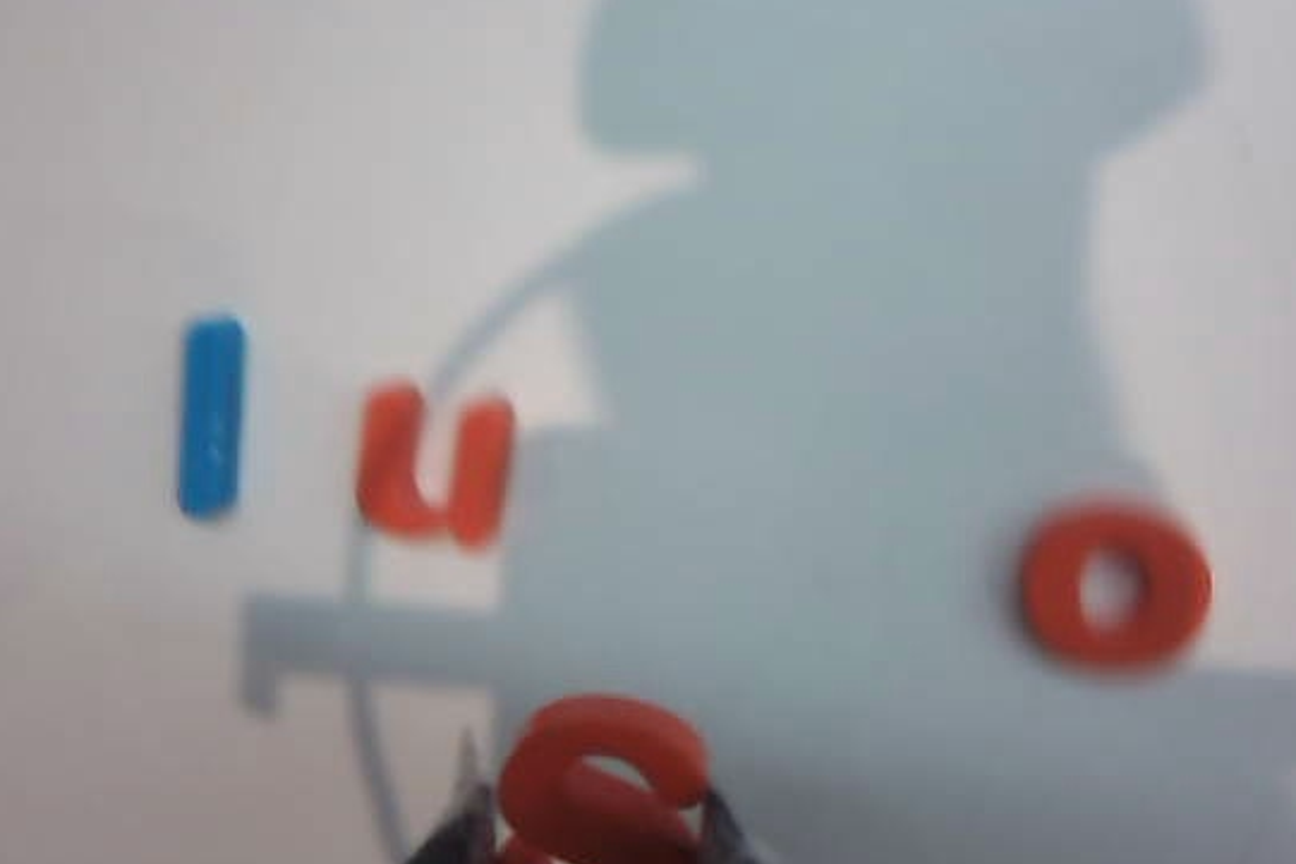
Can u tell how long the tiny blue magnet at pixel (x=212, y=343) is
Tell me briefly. Estimated 3.0 centimetres.
